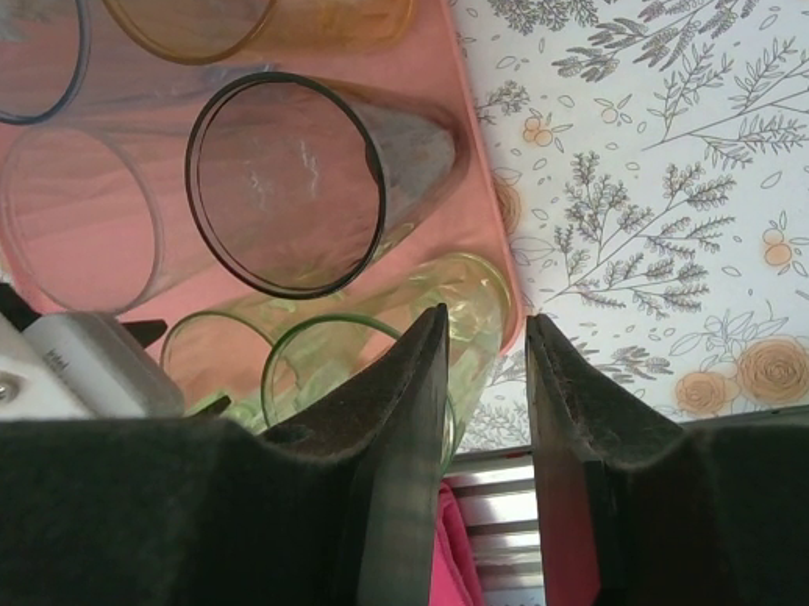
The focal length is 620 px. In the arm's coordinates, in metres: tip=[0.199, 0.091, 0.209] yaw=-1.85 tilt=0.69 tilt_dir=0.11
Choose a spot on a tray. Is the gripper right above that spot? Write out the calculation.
Tray: pixel (425, 69)
Going straight down, the gripper lands at: (600, 198)
Error right in the picture ≈ -0.097 m
Error up in the picture ≈ 0.068 m
Picture right, in the arm's axes = (cos(yaw), sin(yaw)) = (cos(-1.85), sin(-1.85)) = (-0.276, -0.961)
Picture up, in the arm's axes = (-sin(yaw), cos(yaw)) = (0.961, -0.276)
Move = error right · picture right + error up · picture up = -0.097 · (-0.276, -0.961) + 0.068 · (0.961, -0.276) = (0.092, 0.074) m
New position = tip + move = (0.199, 0.091) + (0.092, 0.074) = (0.291, 0.165) m
Length of the move = √(0.092² + 0.074²) = 0.118 m
Lined up (within 0.02 m)? 0.118 ≥ 0.02, so no
